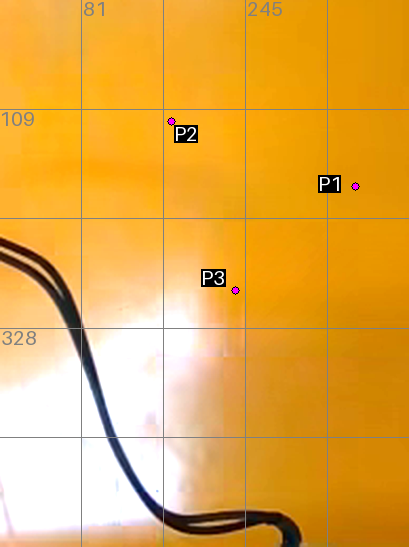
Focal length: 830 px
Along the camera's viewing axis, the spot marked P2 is 10.8 cm out.
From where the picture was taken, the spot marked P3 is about 12.0 cm away.
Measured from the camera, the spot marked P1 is 11.1 cm away.
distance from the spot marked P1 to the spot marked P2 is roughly 2.6 cm
